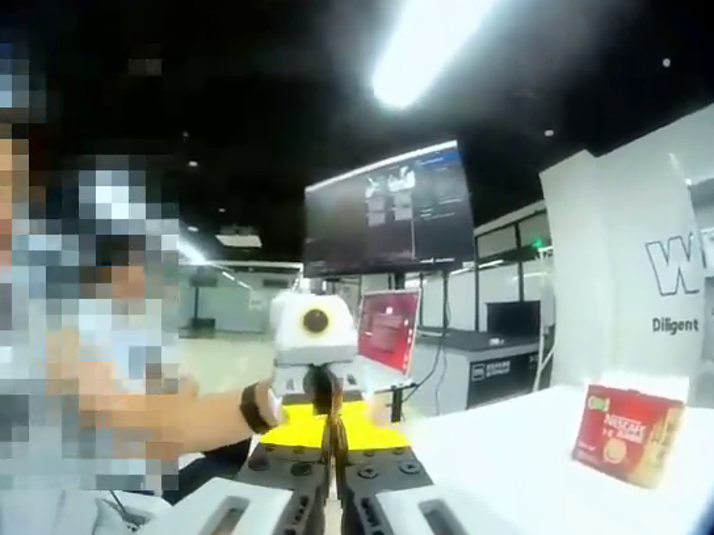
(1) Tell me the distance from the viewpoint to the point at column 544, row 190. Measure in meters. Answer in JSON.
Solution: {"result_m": 2.38}
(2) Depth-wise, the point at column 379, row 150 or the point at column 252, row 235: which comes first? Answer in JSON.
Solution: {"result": "point at column 379, row 150"}
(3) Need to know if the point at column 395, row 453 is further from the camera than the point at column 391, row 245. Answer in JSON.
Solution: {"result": false}
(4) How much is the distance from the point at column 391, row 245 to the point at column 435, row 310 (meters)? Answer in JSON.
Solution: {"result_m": 4.29}
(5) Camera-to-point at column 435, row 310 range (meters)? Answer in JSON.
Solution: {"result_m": 4.79}
